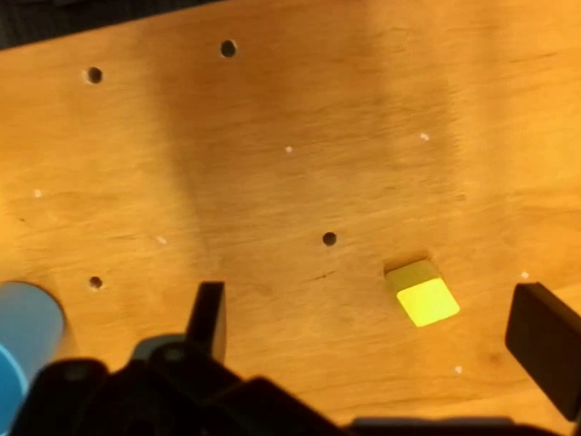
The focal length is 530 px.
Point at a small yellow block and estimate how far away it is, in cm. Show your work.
Position in the image: (417, 283)
Endpoints: (405, 266), (439, 320)
Apparent size = sqrt((439 - 405)^2 + (320 - 266)^2) = 64 px
Real size: about 4.0 cm
Distance from the camera = focal length * real size / apparent size = 530 * 4.0 / 64 = 33.1 cm
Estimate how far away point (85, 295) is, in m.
0.358
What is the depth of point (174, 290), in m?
0.355
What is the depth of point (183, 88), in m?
0.317
